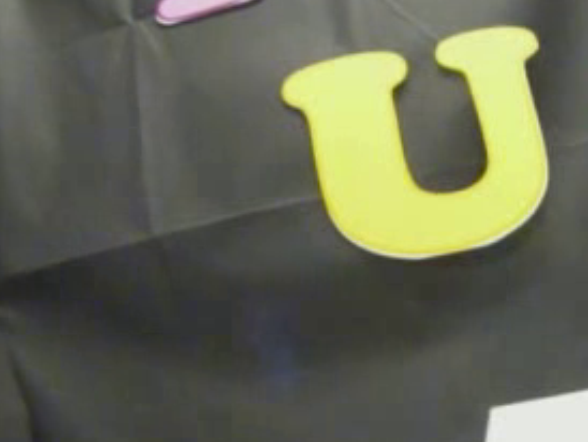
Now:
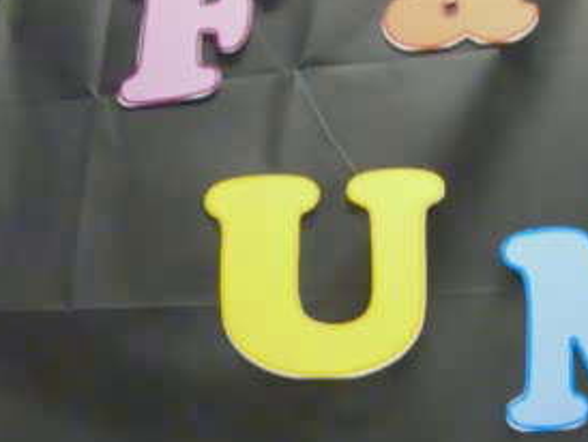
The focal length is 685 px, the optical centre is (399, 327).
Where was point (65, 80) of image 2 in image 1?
[92, 13]
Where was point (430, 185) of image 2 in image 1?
[522, 39]
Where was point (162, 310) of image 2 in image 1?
[254, 216]
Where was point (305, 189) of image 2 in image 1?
[390, 63]
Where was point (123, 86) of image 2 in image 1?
[161, 6]
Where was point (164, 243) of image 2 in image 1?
[241, 149]
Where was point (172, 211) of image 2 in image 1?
[245, 114]
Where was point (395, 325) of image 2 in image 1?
[520, 181]
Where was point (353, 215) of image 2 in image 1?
[448, 80]
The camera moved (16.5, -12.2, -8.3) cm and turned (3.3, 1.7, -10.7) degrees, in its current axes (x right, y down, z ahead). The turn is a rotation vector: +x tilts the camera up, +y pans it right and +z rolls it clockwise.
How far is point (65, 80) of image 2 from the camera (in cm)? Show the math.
Match in image 1: (92, 13)
Lens distortion: too large to triangulate
Depth ~ 102.6 cm
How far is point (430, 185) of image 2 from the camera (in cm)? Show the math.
Match in image 1: (522, 39)
Lens distortion: too large to triangulate
Depth ~ 97.7 cm
